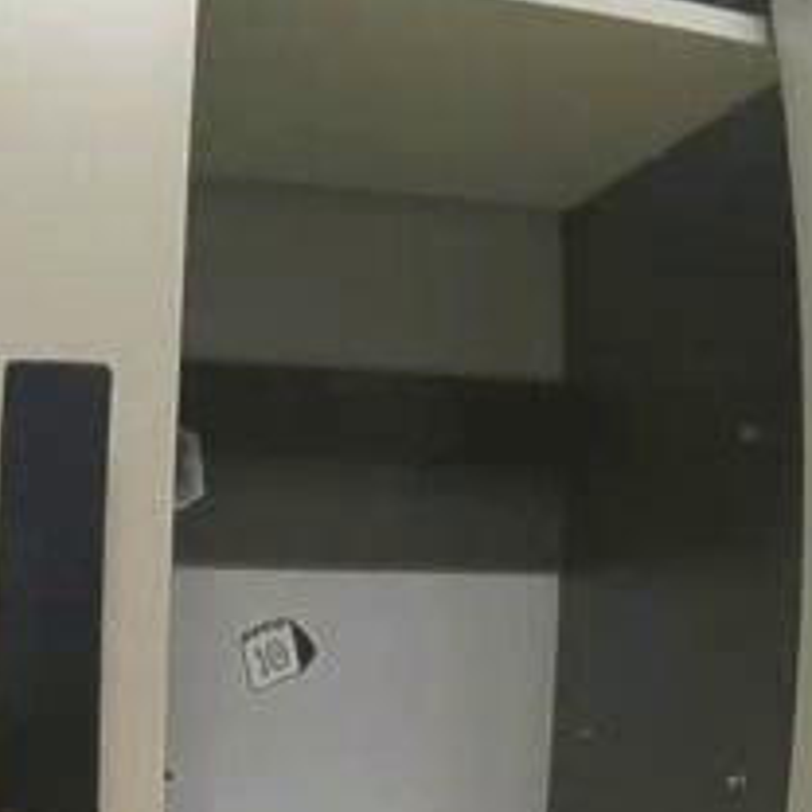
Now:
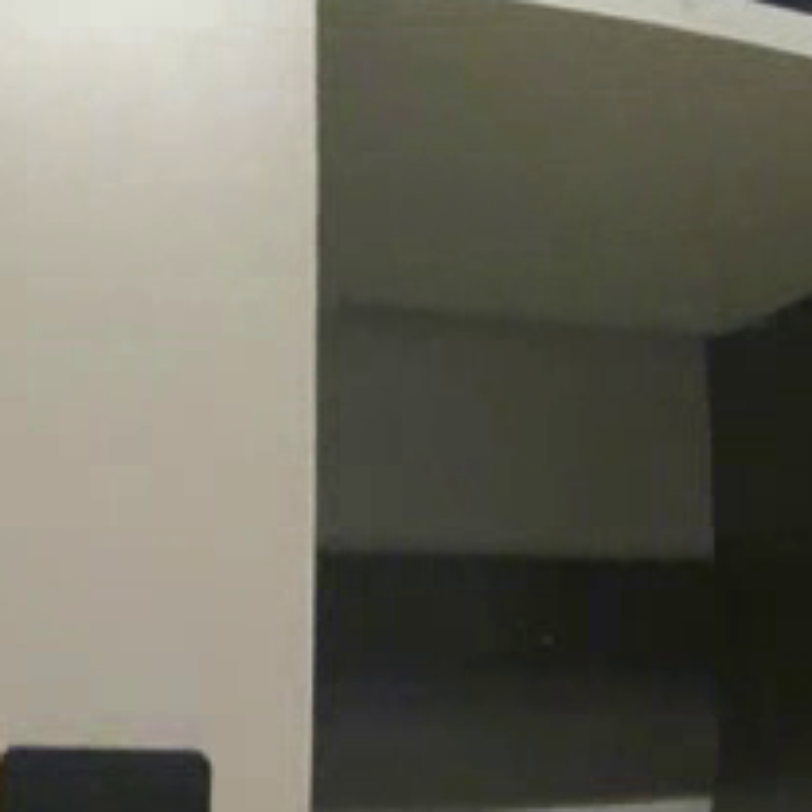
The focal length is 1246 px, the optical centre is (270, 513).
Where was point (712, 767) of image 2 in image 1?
[558, 550]
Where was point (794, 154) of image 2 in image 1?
[563, 72]
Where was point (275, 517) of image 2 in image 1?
[162, 276]
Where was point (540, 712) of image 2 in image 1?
[421, 503]
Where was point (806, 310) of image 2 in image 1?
[623, 191]
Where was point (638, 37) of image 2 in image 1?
out of view
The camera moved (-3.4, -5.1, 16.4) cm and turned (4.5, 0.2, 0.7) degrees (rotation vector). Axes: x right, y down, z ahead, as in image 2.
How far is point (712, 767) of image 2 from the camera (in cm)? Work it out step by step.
In image 1: (558, 550)
Lens distortion: too large to triangulate
Depth by eye ≈ 53.4 cm
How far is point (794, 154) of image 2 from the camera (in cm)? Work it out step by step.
In image 1: (563, 72)
Lens distortion: too large to triangulate
Depth by eye ≈ 32.3 cm
